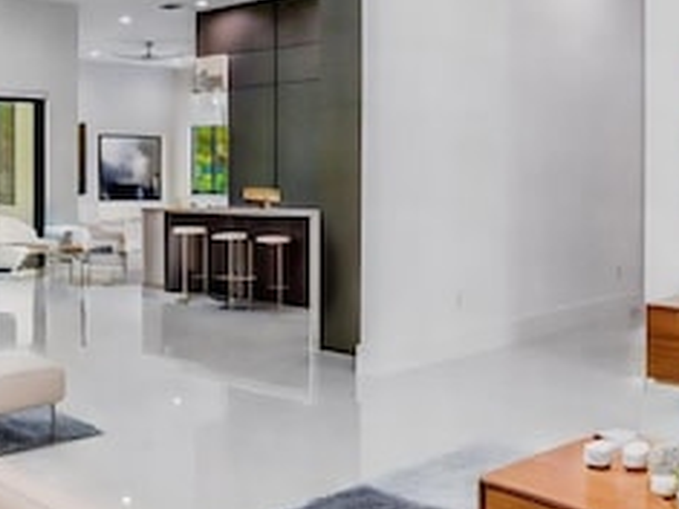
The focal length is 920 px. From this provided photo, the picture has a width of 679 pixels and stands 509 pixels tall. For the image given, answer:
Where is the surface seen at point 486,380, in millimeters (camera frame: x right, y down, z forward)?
(846, 758, 6106)

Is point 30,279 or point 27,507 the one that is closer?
point 27,507

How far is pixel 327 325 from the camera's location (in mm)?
6827

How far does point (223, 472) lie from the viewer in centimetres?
402

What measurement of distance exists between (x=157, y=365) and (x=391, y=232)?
70.6 inches

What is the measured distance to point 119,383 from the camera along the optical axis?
18.3ft

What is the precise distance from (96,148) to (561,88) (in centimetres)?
975

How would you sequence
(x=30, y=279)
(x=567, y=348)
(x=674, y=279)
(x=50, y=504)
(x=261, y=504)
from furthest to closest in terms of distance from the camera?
(x=30, y=279)
(x=567, y=348)
(x=674, y=279)
(x=261, y=504)
(x=50, y=504)

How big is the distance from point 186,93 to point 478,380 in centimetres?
1222

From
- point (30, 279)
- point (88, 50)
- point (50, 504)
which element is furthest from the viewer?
point (88, 50)

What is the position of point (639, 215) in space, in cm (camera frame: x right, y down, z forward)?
(260, -38, 920)

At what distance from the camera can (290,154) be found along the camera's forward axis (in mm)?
10082

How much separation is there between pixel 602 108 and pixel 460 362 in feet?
9.74

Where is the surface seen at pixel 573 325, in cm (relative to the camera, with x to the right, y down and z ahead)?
(180, 55, 817)

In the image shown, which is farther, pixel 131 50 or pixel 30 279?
pixel 131 50

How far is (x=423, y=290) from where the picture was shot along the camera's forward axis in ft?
21.7

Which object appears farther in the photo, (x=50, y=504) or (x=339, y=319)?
(x=339, y=319)

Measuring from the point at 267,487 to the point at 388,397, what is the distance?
178 centimetres

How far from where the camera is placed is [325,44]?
6.59m

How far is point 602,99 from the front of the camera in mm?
8399

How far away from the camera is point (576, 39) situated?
802 centimetres

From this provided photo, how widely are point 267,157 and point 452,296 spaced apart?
13.2ft

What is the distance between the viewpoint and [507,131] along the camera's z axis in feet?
23.8
